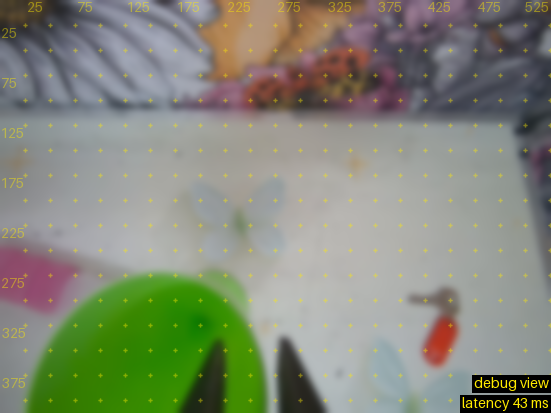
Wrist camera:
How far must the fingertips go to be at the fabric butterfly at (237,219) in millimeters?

172 mm

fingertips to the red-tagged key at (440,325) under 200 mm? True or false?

false

